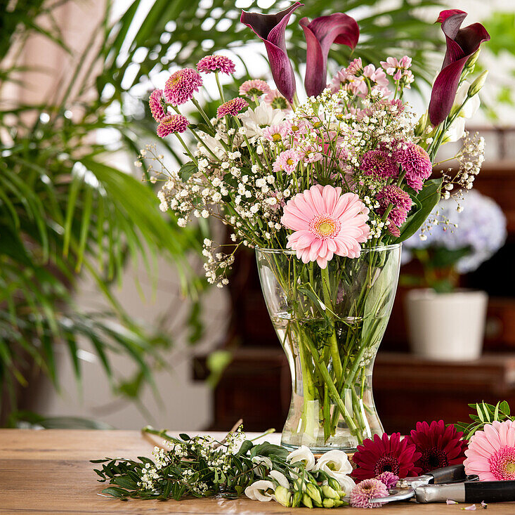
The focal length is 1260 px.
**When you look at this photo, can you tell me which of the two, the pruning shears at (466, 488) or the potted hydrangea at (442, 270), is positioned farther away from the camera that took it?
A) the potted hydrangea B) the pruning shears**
A

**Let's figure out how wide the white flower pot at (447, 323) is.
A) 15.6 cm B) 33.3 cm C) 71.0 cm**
A

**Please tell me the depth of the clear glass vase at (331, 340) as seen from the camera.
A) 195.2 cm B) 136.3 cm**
B

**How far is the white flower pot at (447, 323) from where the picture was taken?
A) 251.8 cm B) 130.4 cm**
A

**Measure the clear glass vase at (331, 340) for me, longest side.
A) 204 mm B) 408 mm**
A

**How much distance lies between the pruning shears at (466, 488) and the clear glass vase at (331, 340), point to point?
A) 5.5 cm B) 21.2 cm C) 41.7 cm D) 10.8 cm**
B

